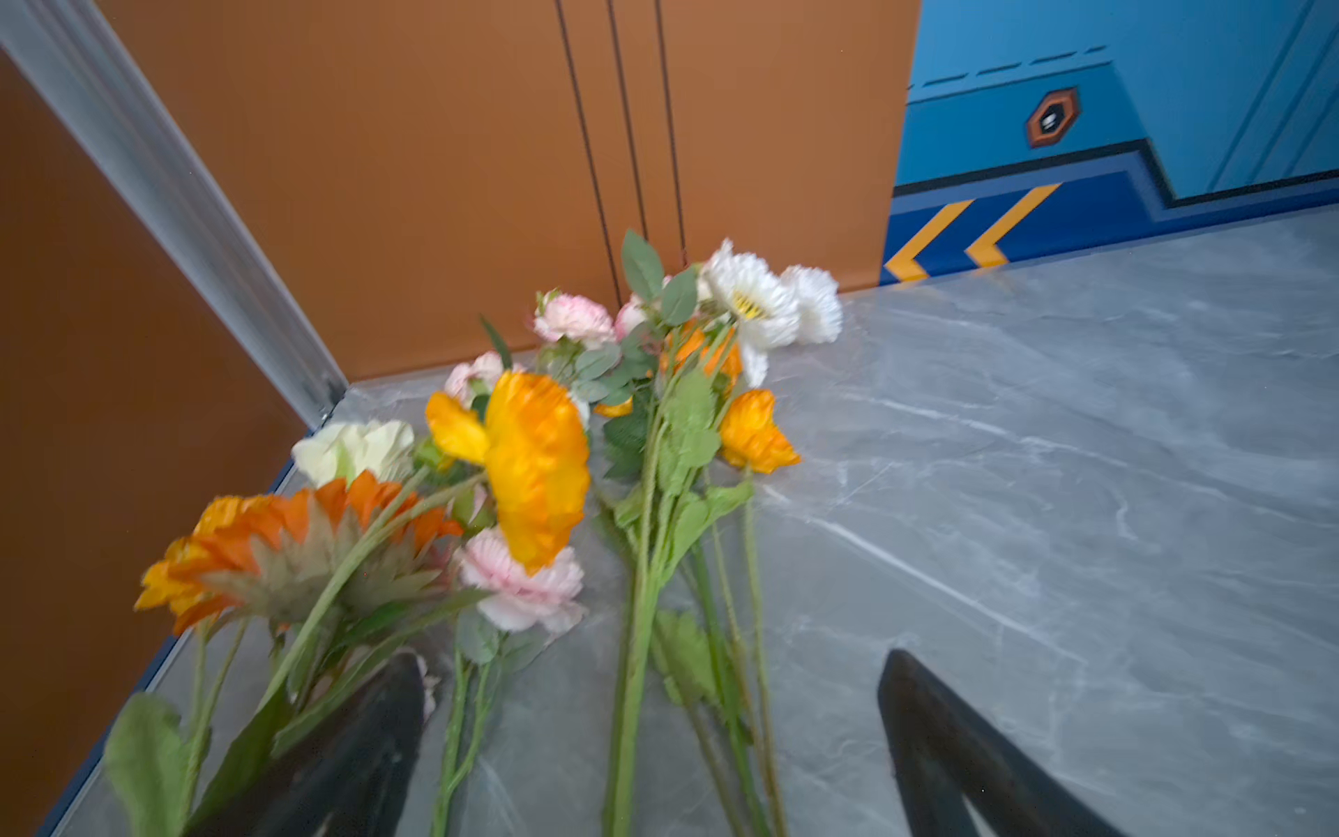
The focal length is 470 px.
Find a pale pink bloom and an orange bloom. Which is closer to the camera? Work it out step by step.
Pale pink bloom: pixel (527, 600), depth ≈ 22.9 cm
Orange bloom: pixel (755, 443), depth ≈ 28.6 cm
Comparison: 22.9 < 28.6
Closer: pale pink bloom
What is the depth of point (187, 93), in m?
0.362
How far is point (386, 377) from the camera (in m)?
0.525
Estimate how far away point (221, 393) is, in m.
0.417
